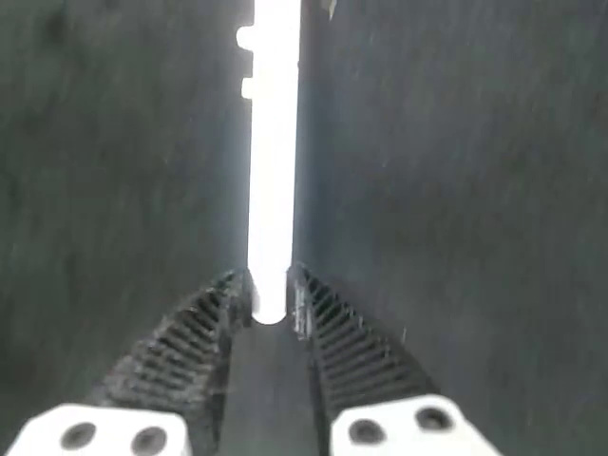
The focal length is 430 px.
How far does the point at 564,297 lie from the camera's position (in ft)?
0.522

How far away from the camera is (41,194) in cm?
14.6

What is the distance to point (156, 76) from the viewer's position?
139 millimetres

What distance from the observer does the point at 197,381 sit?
88 millimetres

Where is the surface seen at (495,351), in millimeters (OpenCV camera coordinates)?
(74, 49, 163)

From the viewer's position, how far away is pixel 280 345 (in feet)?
0.529

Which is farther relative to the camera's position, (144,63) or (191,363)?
(144,63)

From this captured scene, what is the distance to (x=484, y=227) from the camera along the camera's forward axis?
0.501ft

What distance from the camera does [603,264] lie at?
0.157m

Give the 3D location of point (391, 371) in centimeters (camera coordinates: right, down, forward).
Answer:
(1.9, 3.1, 9.0)

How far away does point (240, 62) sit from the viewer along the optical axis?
139 millimetres

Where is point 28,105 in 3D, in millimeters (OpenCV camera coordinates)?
(-87, -38, 140)

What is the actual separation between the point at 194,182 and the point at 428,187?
8.0 centimetres

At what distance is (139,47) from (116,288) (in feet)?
0.269

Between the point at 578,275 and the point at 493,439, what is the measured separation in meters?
0.073

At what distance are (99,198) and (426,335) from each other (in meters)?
0.127

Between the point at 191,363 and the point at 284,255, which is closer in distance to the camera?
the point at 191,363

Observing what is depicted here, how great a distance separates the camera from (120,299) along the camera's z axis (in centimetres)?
15.6
